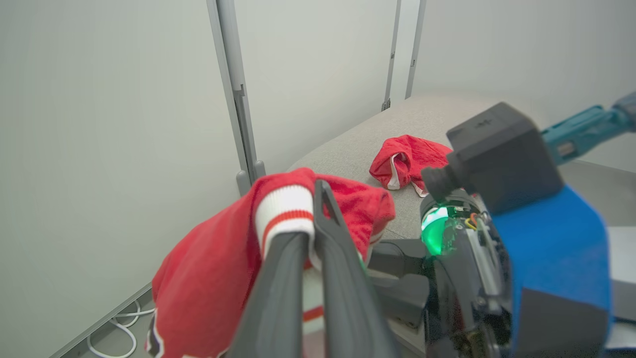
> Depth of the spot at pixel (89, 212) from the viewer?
478 millimeters
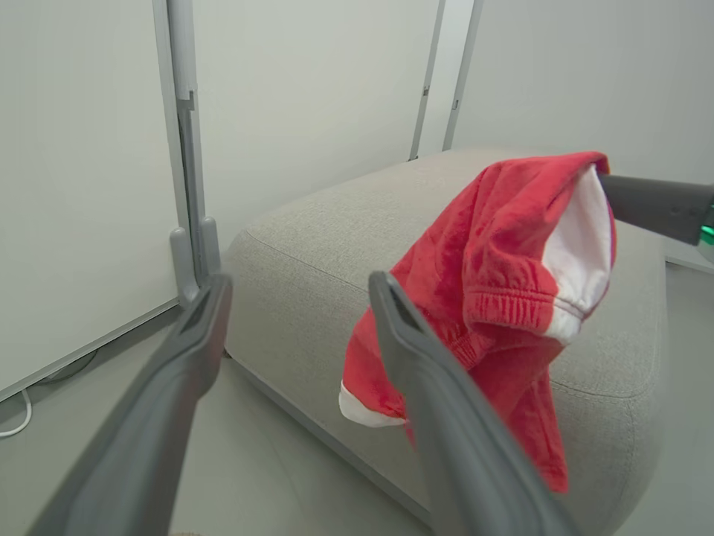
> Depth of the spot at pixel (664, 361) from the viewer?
392 millimeters
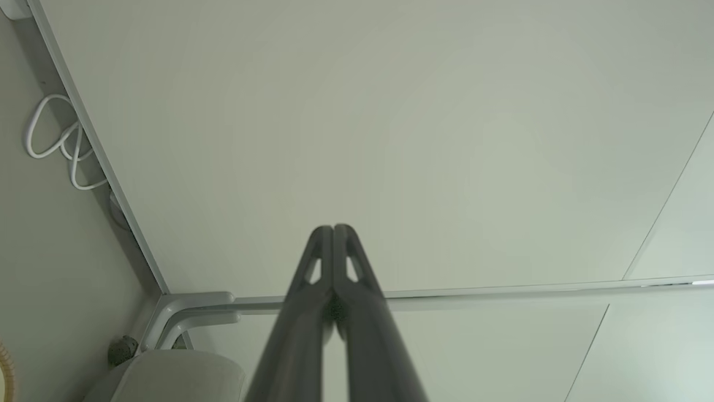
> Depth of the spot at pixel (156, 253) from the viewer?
817 millimeters
